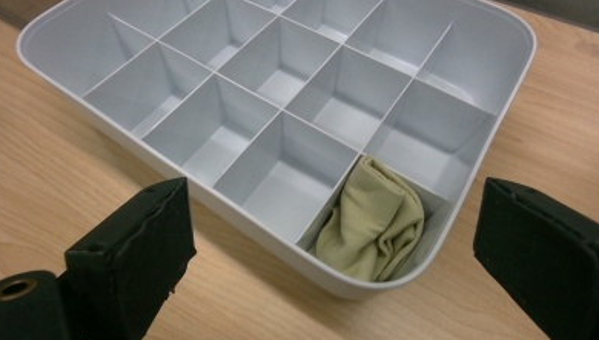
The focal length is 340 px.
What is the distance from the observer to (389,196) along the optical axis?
0.192 m

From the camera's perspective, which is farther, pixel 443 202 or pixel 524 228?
pixel 443 202

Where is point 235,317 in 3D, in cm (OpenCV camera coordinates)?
(-4.1, 9.6, 21.7)

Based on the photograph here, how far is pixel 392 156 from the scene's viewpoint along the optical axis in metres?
0.271

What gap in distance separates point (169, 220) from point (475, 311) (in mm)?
215

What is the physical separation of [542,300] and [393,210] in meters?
0.126

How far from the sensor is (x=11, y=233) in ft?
0.810

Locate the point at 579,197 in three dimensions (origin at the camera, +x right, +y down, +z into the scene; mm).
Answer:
(218, 21, 253)

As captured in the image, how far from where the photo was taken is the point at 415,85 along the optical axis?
244 mm

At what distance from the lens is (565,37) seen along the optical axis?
1.125ft

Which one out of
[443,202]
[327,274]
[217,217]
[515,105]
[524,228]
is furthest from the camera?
[515,105]

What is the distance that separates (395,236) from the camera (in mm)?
207

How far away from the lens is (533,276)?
0.236ft

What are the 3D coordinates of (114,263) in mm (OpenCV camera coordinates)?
(-33, 17, 60)

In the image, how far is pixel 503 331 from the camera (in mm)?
209

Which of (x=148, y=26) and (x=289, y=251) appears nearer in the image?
(x=289, y=251)

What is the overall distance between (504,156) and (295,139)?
17.6cm

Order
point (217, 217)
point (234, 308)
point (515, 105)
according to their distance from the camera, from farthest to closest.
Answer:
point (515, 105), point (217, 217), point (234, 308)

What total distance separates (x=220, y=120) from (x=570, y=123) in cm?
30.6

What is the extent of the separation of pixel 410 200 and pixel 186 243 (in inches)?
5.70

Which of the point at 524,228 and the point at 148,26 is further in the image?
the point at 148,26

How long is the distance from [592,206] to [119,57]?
1.360ft

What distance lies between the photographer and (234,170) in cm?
21.4
